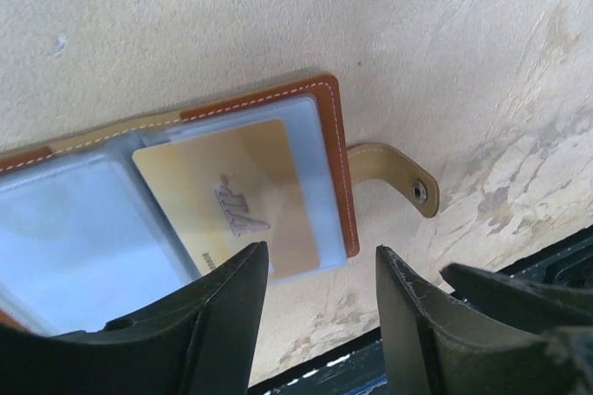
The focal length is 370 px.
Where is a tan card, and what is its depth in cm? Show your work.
Pixel: (220, 178)
Edge pixels: (170, 223), (301, 191)
Apparent span = √((301 − 170)² + (223 − 191)²) = 135 px
Actual span ≈ 5.3 cm
Distance from the camera = focal length × actual span ÷ apparent span = 370 × 5.3 ÷ 135 = 14.5 cm
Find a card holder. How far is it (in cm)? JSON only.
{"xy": [78, 251], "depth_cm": 13.7}
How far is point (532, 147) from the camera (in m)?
0.231
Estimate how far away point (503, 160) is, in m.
0.226
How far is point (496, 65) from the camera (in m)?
0.181
